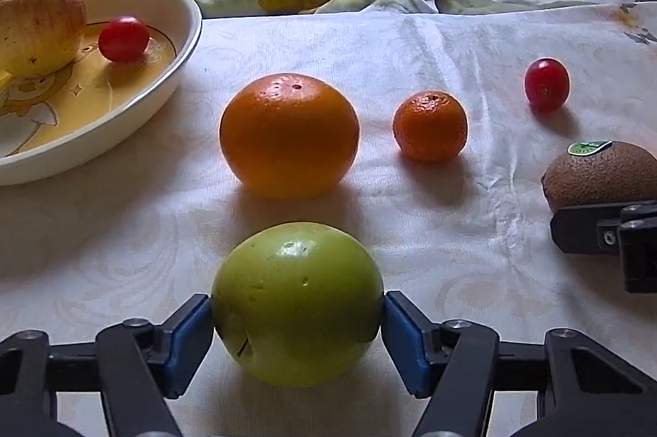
If the camera moved only as far as the green apple at (296, 302) is away, would it still fall short of the mandarin at (430, 127)?
Yes.
If the mandarin at (430, 127) were shoved to the right across the picture, would it head toward the edge or the middle?
The edge.
For a person standing opposite the camera and facing it, which side of the green apple at (296, 302) is the cherry tomato at (124, 39) on from their point of view, left or right?
Right.
If a detector's box for the cherry tomato at (124, 39) landed squarely on the green apple at (296, 302), is the box displaced to the left or right of where it belongs?
Right.
Does the green apple at (296, 302) fail to be nearer the camera than the cherry tomato at (124, 39)?
No.
